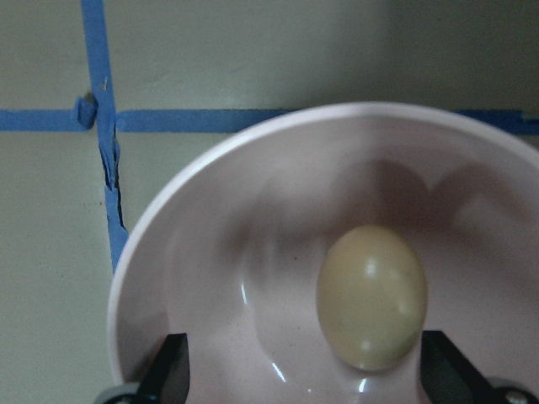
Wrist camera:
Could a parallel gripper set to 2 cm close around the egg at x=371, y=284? No
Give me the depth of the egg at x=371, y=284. About 14.3 cm
